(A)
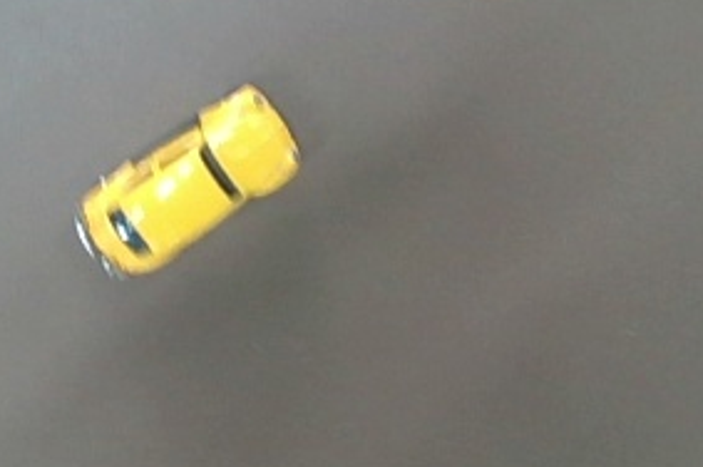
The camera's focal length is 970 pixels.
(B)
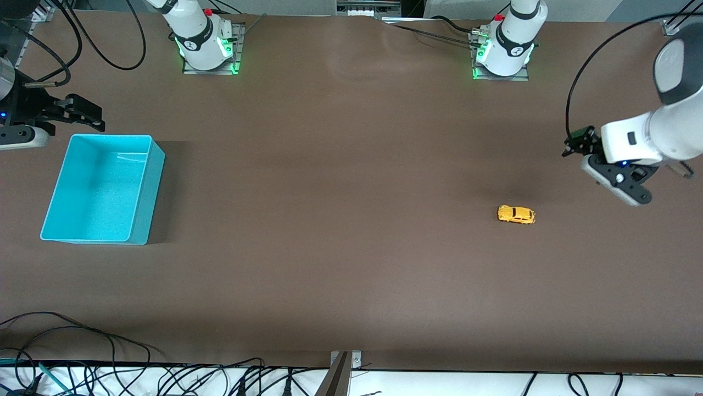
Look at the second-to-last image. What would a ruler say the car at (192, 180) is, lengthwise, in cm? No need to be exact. Approximately 11 cm
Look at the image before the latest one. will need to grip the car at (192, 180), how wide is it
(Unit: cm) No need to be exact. Approximately 5 cm
